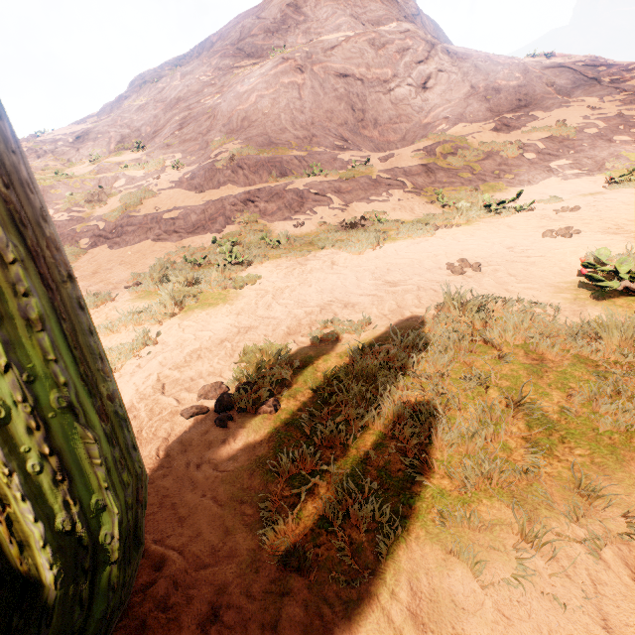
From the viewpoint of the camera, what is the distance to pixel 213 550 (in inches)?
56.2

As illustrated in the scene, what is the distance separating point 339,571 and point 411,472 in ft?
1.95

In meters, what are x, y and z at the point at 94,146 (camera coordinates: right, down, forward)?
(-17.51, -13.45, 24.95)

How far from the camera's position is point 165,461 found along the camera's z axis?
81.1 inches

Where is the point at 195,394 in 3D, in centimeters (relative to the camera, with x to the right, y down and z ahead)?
(-104, 66, 273)

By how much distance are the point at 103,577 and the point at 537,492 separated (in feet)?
5.51

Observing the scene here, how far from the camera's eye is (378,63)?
19.2 m

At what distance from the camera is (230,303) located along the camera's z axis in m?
5.03

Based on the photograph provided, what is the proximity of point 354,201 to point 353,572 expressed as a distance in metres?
11.9

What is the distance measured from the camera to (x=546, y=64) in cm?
1889

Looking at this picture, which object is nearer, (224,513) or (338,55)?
(224,513)

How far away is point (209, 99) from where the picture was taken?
22.1 m

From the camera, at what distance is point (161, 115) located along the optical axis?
2495 cm

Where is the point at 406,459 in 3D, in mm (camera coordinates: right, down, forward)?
(466, 747, 1666)

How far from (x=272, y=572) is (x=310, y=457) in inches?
21.5

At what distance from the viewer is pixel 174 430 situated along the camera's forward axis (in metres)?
2.34

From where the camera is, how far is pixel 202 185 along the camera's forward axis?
1466cm

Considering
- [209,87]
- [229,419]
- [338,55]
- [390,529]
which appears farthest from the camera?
[209,87]

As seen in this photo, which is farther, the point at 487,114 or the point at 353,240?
the point at 487,114

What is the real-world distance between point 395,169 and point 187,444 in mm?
13403

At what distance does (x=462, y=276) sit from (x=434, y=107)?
743 inches

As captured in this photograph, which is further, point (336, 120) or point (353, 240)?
point (336, 120)

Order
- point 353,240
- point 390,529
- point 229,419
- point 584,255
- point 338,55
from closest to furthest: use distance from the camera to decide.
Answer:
point 390,529, point 229,419, point 584,255, point 353,240, point 338,55
